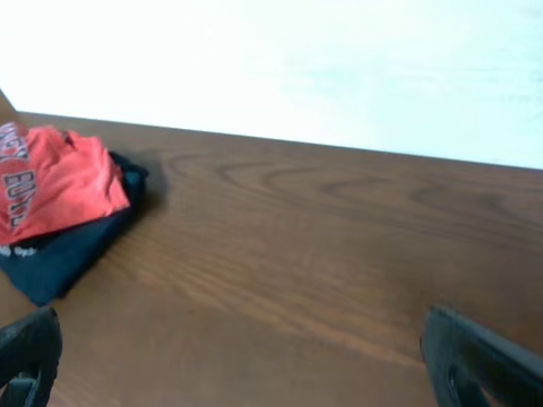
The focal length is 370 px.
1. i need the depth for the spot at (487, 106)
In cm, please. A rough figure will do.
About 53 centimetres
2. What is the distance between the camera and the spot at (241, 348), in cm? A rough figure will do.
About 45 centimetres
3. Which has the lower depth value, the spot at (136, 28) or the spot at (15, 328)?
The spot at (15, 328)
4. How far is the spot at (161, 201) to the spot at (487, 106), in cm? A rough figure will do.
About 52 centimetres
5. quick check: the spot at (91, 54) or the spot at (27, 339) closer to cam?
The spot at (27, 339)
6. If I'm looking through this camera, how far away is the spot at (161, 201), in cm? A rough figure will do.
About 64 centimetres
